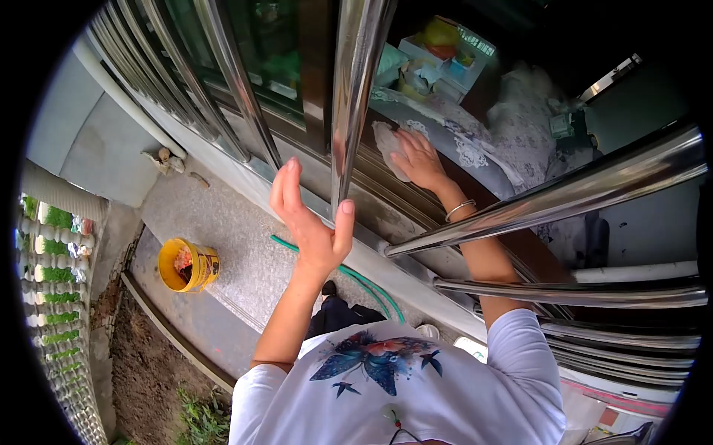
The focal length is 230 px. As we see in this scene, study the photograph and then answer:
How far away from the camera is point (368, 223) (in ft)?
1.575

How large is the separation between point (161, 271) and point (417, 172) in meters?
1.466

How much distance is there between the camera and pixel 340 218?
24.2 cm

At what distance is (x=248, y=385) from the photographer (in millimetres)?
246

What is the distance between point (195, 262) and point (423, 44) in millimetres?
2220

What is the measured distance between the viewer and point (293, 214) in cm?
21.8

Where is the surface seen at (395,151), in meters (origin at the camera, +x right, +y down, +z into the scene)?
(0.060, -0.176, 0.448)

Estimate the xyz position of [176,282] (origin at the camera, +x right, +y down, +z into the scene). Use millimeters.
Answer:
(-1100, 267, 971)

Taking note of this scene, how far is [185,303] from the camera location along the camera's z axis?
1336mm

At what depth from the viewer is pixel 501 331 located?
248mm

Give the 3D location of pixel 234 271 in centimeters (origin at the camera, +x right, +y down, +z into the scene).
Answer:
(-88.0, 23.6, 134.5)

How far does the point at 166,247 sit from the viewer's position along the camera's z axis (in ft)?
3.189

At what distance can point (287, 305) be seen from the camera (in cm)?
29.9

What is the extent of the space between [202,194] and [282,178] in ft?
5.649

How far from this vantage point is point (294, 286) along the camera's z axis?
0.297 meters
